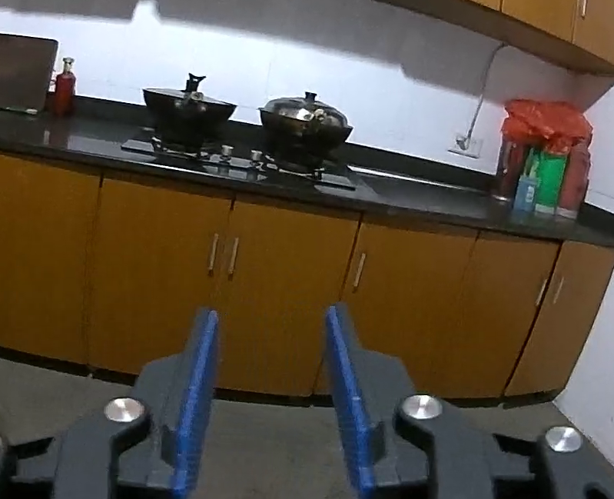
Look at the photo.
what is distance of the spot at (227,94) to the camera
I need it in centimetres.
175 centimeters

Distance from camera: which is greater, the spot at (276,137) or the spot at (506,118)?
the spot at (506,118)

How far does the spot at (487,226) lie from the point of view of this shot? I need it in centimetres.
150 centimeters

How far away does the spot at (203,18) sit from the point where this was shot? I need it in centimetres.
164 centimeters

